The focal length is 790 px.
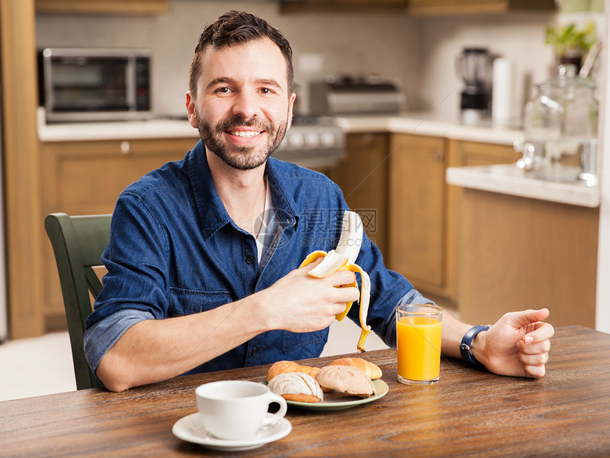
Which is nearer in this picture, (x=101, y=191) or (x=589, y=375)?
(x=589, y=375)

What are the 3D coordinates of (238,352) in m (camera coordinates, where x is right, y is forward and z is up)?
(-0.11, 1.26, -0.20)

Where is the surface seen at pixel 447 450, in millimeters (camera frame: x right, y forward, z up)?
(148, 814, -229)

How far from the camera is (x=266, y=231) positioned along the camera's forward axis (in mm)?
1312

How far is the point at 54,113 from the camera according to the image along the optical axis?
3403mm

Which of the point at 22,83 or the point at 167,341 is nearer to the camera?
the point at 167,341

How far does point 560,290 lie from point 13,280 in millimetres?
2191

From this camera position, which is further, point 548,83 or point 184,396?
point 548,83

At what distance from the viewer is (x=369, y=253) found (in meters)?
1.33

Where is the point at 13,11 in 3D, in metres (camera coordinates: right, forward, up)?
(-1.14, 3.10, 0.85)

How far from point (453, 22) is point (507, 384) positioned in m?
3.71

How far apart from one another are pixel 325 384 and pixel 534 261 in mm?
1460

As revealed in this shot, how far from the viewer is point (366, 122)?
3764 mm

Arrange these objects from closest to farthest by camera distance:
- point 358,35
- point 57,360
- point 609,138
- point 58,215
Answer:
point 58,215 < point 609,138 < point 57,360 < point 358,35

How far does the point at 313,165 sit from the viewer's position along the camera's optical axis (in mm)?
3429

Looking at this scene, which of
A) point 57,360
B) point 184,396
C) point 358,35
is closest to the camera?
point 184,396

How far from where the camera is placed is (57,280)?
338 cm

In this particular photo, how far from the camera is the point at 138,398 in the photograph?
3.22ft

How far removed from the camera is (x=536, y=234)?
2.23 meters

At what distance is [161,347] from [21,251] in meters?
2.42

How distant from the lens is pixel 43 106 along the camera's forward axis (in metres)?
3.61

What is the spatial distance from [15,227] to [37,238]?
0.33 ft

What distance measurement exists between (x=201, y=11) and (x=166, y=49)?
0.27 meters
